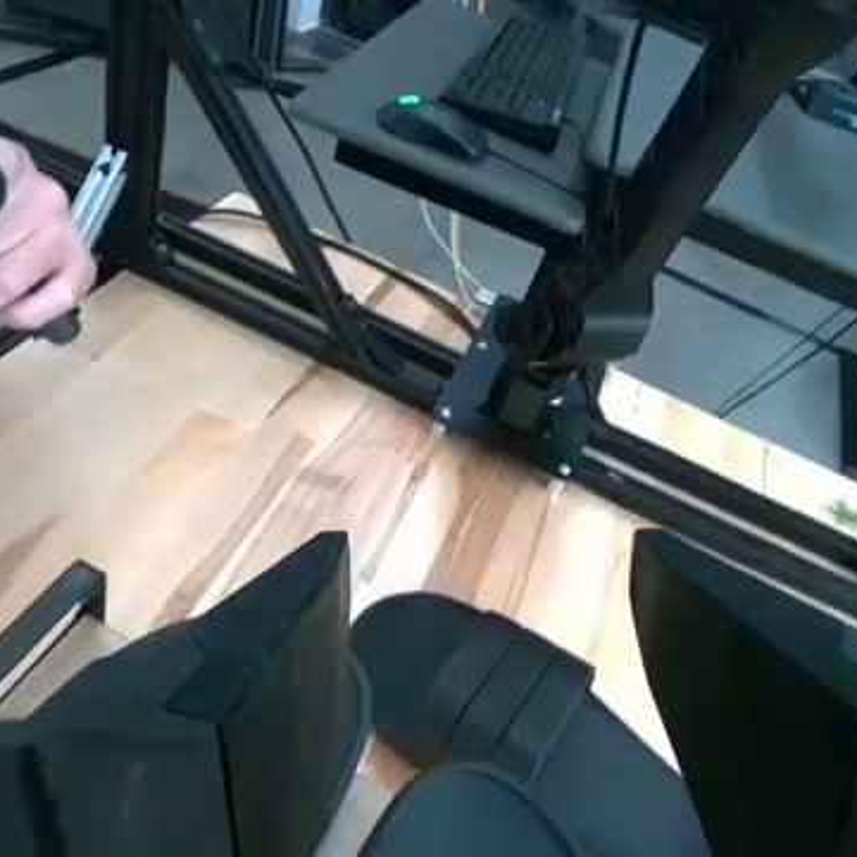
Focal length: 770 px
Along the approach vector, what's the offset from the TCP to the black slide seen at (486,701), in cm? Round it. approximately 24 centimeters
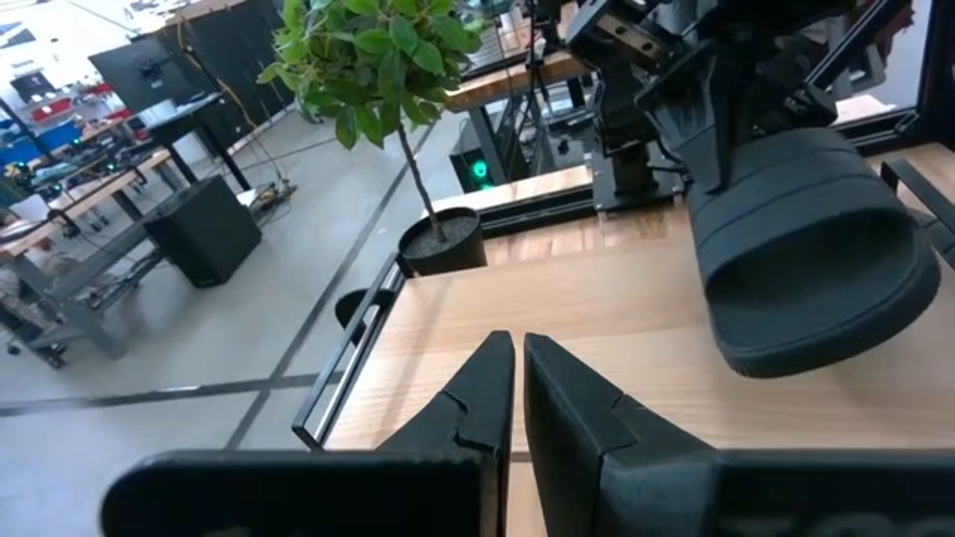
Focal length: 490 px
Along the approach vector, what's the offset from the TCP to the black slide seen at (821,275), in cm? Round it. approximately 11 centimeters
